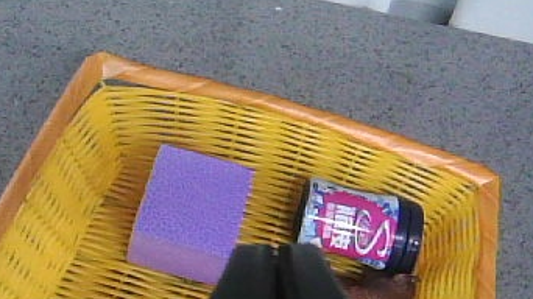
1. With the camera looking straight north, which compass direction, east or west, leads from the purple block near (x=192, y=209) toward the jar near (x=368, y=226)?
east
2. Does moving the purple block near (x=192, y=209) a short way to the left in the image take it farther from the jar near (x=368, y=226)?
yes
